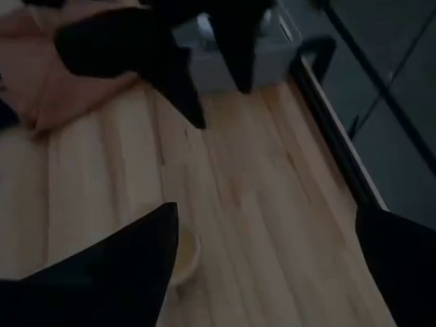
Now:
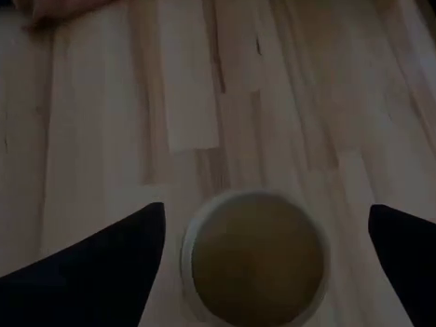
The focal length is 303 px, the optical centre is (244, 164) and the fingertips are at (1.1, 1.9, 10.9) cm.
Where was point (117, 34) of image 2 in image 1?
[91, 134]
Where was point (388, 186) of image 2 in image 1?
[273, 213]
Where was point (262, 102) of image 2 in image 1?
[189, 169]
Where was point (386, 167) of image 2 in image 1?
[272, 201]
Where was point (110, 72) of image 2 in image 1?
[87, 159]
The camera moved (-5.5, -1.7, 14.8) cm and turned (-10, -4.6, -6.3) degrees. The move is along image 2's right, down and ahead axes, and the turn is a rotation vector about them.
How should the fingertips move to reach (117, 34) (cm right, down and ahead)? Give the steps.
Match in image 1: (91, 134)
Lens distortion: small
Corrected for the turn = (91, 134) rotated by (10, 4.6, 6.3) degrees = (122, 66)
Parallax in y = 66 - 34 = 32 px
Pixels from centre = 66 - 164 = -98 px
Depth = (focal length · move down - pixels from centre · move ahead) / parallax = (303 · (-1.7) - (-98) · 14.8) / 32 = (-515.1 - (-1450.4)) / 32 = 935.3 / 32 = 29.2 cm
Right of the camera = (x - centre x) · depth / focal length = (117 - 244) · 29.2 / 303 = -12.2 cm
Down from the camera = (y - centre y) · depth / focal length = (34 - 164) · 29.2 / 303 = -12.5 cm
Offset = (right, down, depth) - fingertips = (-12.2, -12.5, 29.2) - (1.1, 1.9, 10.9) = (-13.3, -14.4, 18.3) cm
Would the fingertips close on that exact spot? no
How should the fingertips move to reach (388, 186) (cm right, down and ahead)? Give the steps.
Match in image 1: (273, 213)
Lens distortion: small
Corrected for the turn = (273, 213) rotated by (10, 4.6, 6.3) degrees = (295, 164)
Parallax in x = 295 - 388 = -93 px
Pixels from centre = 295 - 244 = 51 px
Depth = (focal length · move right - pixels from centre · move ahead) / parallax = (303 · (-5.5) - 51 · 14.8) / (-93) = (-1666.5 - 754.8) / (-93) = -2421.3 / (-93) = 26.0 cm
Right of the camera = (x - centre x) · depth / focal length = (388 - 244) · 26.0 / 303 = 12.4 cm
Down from the camera = (y - centre y) · depth / focal length = (186 - 164) · 26.0 / 303 = 1.9 cm
Offset = (right, down, depth) - fingertips = (12.4, 1.9, 26.0) - (1.1, 1.9, 10.9) = (11.3, 0.0, 15.1) cm
Would the fingertips close on that exact spot? no
